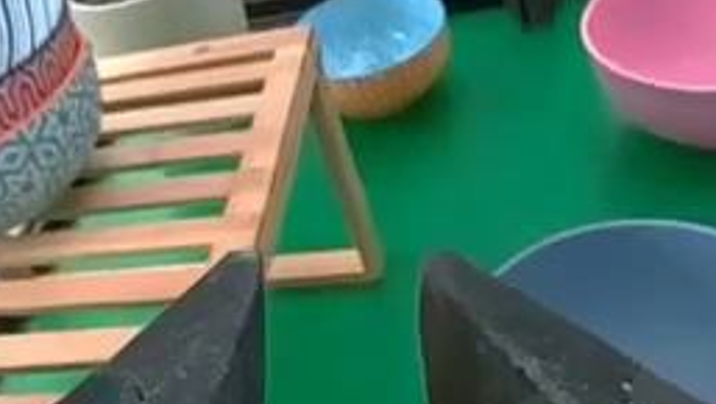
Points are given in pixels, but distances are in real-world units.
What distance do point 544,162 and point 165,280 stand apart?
322mm

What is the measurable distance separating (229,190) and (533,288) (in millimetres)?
158

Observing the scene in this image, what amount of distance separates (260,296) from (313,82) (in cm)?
34.5

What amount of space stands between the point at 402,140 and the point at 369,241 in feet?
0.44

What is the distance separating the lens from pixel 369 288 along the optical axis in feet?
1.78

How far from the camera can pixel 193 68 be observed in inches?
17.78

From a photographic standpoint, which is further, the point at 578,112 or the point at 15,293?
the point at 578,112

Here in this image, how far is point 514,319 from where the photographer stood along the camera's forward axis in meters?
0.09

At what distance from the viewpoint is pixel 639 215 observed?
1.760 feet

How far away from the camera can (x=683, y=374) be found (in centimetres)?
43.5

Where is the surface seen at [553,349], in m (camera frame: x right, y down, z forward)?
(0.017, 0.013, 0.082)

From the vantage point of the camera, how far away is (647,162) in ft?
1.86

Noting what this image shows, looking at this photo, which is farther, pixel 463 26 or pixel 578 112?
pixel 463 26

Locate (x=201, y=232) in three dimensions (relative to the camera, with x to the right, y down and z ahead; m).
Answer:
(-0.061, 0.012, 0.349)

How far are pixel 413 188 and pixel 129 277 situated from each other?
0.29 metres

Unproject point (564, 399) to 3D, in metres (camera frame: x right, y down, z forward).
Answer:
(0.015, 0.015, 0.072)

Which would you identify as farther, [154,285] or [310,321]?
[310,321]

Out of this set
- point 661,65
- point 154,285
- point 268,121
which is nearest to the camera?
point 154,285

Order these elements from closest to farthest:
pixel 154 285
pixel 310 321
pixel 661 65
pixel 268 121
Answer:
pixel 154 285 < pixel 268 121 < pixel 310 321 < pixel 661 65

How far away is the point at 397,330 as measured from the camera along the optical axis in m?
0.52

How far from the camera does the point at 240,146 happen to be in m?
0.39

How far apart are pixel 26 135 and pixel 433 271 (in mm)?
272

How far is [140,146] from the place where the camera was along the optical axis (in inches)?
15.96
